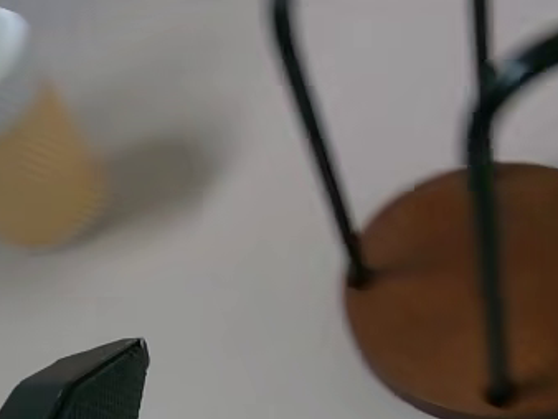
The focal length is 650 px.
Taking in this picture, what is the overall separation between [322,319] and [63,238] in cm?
13.5

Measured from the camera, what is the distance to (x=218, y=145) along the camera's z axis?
0.31 meters

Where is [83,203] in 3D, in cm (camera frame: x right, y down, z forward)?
(-8.6, -0.2, 29.4)

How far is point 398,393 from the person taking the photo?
0.654ft

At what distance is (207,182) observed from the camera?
29.7 cm

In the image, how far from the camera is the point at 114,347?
0.307 ft

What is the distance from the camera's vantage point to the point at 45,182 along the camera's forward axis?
27.9 centimetres

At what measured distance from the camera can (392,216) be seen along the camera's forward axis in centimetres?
24.3

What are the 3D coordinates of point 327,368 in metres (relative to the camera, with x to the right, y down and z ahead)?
(0.016, 0.054, 0.215)

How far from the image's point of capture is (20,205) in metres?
0.28

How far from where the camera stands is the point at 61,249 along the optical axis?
11.72 inches

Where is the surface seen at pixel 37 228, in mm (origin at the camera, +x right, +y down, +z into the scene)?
(-106, 9, 290)

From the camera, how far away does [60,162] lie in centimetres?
27.8
